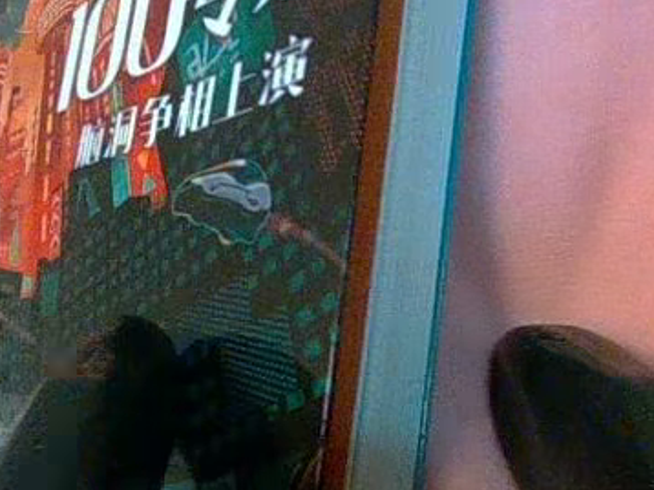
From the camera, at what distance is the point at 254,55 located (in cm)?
11.5

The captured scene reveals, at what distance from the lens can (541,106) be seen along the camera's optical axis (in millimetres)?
106

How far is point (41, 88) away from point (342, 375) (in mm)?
121

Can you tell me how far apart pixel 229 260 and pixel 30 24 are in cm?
11.6

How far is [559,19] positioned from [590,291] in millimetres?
39

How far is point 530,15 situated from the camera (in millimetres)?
111

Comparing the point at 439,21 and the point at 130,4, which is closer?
the point at 439,21

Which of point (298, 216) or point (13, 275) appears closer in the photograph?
point (298, 216)

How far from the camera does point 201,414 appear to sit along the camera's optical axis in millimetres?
102

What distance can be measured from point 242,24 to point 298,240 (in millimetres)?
42

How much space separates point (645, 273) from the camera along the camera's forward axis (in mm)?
96

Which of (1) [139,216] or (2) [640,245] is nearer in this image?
(2) [640,245]

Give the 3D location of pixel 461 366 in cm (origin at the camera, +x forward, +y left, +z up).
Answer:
(10.1, -1.8, -1.7)

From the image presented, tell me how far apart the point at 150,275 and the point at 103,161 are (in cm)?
3.3

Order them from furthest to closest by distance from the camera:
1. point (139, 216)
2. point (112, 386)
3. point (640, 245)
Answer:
point (139, 216) > point (640, 245) > point (112, 386)

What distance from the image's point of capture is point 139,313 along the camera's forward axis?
12.1 cm

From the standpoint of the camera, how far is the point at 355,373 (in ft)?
0.292

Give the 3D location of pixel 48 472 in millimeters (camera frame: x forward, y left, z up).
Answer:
(64, 25, -20)

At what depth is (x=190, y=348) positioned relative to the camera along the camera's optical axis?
108 mm

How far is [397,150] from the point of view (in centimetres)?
9.9

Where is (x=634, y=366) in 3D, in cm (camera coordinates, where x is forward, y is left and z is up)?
(8.6, -3.5, -1.4)

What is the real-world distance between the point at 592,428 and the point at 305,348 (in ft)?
0.113

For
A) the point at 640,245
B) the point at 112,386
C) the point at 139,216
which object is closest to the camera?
the point at 112,386
